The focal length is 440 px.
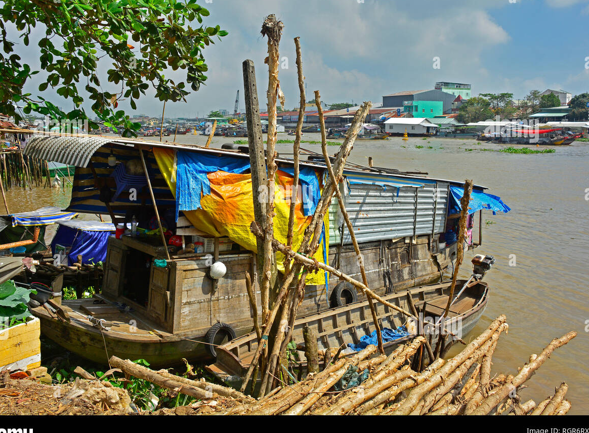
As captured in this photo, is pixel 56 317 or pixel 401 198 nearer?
pixel 56 317

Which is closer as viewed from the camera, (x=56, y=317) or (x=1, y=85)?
(x=1, y=85)

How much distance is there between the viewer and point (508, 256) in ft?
47.5

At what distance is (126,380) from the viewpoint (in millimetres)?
4361

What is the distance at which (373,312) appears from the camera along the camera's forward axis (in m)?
4.85

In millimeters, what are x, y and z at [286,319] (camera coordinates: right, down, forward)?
(-73, 944, 4069)

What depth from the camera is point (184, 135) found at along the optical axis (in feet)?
243

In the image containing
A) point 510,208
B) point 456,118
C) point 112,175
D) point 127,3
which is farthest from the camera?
point 456,118

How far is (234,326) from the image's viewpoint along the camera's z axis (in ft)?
23.6

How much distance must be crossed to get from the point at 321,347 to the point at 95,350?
11.6 ft

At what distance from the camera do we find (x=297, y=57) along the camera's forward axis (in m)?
3.83

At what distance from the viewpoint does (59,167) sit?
2683 centimetres

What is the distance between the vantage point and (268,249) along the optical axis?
12.5ft

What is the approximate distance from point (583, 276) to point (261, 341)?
40.7ft

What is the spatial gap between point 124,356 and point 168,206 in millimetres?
2692

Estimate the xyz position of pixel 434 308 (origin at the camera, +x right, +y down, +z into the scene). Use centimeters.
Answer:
(285, 186, 908)

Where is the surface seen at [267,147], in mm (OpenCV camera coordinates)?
(-227, -583, 3776)

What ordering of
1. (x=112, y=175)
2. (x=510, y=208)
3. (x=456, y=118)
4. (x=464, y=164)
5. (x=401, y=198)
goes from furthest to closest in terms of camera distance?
(x=456, y=118) > (x=464, y=164) > (x=510, y=208) > (x=401, y=198) > (x=112, y=175)

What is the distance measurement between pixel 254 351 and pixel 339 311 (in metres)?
1.83

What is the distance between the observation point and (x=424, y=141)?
183 feet

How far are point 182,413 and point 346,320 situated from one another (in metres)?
5.23

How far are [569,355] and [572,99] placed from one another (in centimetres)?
7497

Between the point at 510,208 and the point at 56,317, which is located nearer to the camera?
the point at 56,317
